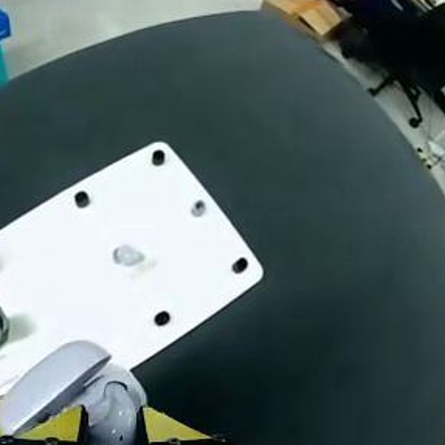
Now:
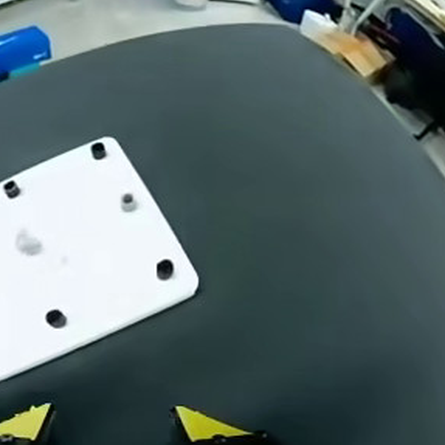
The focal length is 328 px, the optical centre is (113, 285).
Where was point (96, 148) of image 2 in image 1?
[156, 155]
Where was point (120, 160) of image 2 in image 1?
[178, 165]
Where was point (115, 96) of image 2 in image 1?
[149, 96]
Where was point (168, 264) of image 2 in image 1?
[243, 261]
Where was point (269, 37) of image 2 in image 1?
[261, 27]
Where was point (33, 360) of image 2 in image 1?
[144, 356]
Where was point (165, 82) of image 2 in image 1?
[191, 81]
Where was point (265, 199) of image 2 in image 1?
[295, 195]
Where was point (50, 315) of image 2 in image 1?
[158, 316]
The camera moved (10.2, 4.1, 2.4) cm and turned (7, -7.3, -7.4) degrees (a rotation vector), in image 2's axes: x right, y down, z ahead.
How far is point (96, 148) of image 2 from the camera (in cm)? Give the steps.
Match in image 1: (156, 155)
Lens distortion: too large to triangulate
Depth ≈ 26.2 cm
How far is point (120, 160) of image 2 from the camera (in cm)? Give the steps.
Match in image 1: (178, 165)
Lens distortion: too large to triangulate
Depth ≈ 26.3 cm
